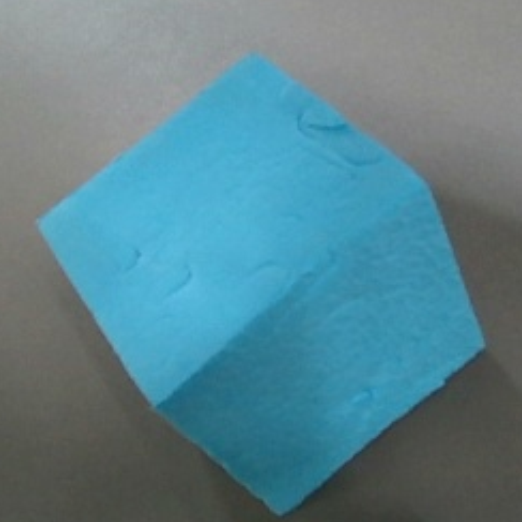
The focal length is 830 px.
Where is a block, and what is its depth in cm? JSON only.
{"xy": [262, 262], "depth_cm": 14.6}
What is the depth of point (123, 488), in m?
0.200
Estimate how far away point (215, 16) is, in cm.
29.3
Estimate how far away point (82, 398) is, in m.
0.221
